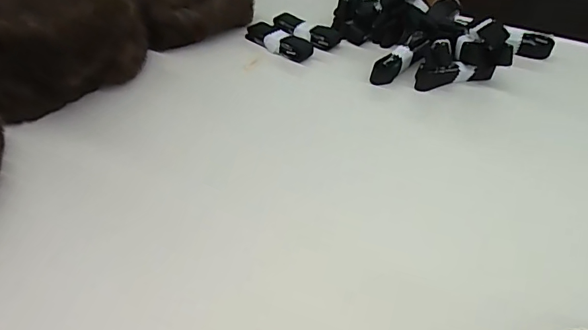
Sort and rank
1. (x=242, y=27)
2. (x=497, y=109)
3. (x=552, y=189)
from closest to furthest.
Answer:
(x=552, y=189) → (x=497, y=109) → (x=242, y=27)

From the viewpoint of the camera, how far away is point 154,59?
0.980 m

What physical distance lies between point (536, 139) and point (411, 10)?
1.233ft

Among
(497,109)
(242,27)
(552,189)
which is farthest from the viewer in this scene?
(242,27)

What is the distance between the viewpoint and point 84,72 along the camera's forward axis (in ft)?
2.693

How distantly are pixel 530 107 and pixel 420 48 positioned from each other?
0.823 feet

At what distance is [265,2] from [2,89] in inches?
24.45

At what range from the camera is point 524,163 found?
0.869 meters

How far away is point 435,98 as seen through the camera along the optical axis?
938 millimetres

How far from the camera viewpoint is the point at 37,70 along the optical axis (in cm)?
76.8

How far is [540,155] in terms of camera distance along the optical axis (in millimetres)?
876

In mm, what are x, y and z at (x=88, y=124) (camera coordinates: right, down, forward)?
(-379, -75, 851)

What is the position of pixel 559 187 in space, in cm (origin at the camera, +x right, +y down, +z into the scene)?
(47.6, 4.1, 83.0)

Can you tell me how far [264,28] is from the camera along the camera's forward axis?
1065 mm

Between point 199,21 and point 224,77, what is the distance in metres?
0.150

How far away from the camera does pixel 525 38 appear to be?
1014 mm

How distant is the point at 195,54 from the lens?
100.4 centimetres

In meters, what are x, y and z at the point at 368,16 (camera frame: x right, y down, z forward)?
(0.168, -0.333, 1.038)

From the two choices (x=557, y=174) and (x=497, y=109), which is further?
(x=497, y=109)

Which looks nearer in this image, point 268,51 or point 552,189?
point 552,189

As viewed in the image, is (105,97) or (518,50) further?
(518,50)

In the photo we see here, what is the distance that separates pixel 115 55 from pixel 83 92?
96mm

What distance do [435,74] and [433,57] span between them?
0.107 feet
